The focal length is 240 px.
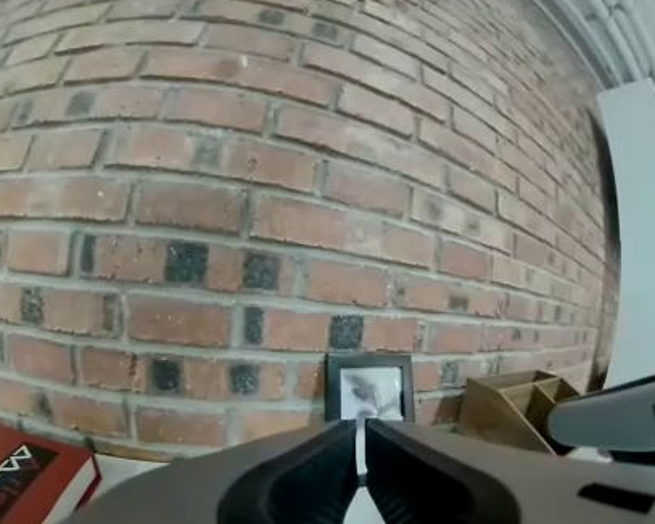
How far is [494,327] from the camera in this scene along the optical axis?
34.0cm

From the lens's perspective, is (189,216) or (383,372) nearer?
(189,216)

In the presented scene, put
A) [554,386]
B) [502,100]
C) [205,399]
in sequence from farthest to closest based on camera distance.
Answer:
[502,100] > [554,386] > [205,399]

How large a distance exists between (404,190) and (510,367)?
37.9cm

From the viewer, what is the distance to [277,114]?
26.7cm

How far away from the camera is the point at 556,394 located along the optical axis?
0.258 meters

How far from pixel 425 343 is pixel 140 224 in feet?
1.189

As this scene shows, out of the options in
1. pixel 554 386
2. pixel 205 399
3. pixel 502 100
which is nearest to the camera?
pixel 205 399

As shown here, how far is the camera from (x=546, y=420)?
0.677 feet

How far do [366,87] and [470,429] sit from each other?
1.603 feet

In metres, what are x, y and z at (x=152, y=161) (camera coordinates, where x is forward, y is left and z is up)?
(0.227, 0.182, 0.109)

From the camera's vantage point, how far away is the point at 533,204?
39.6 centimetres

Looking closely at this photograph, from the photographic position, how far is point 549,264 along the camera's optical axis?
405 mm

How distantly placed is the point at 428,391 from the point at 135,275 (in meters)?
0.387

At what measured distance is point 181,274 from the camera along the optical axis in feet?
0.751

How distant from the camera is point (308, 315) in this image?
0.851ft

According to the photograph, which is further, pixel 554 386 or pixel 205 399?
pixel 554 386

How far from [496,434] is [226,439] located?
0.324 meters

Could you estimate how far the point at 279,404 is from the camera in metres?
0.240

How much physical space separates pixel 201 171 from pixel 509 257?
467 mm

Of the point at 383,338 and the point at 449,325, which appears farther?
the point at 449,325

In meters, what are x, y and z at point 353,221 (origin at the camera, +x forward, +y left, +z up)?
(0.282, -0.029, 0.048)

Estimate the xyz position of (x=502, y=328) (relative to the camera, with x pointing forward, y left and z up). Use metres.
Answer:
(0.346, -0.305, -0.108)
